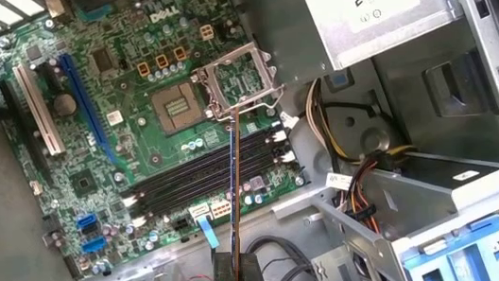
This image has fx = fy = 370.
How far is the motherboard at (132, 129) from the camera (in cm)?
34.5
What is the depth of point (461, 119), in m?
0.258
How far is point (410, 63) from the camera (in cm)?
29.9
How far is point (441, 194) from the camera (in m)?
0.229
